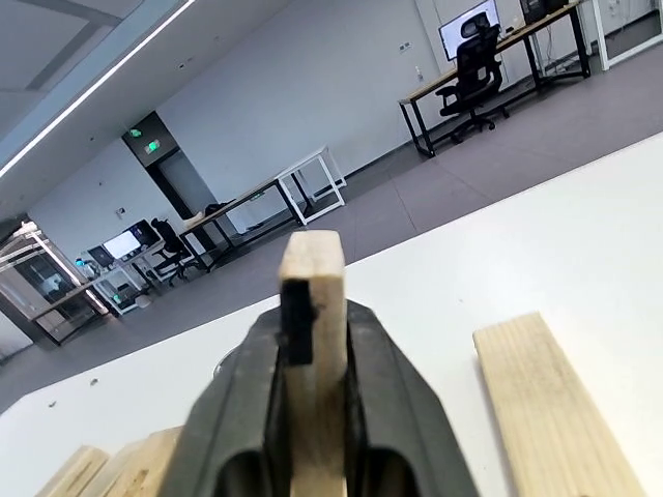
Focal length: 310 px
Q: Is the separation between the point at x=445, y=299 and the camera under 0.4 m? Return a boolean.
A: True
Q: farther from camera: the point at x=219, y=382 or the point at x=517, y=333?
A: Looks like the point at x=517, y=333.
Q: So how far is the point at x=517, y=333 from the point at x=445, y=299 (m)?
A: It comes to 0.10 m.
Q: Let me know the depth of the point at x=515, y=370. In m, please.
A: 0.17 m.
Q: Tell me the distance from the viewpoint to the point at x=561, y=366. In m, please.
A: Roughly 0.16 m.
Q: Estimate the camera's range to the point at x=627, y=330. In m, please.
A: That's 0.19 m.
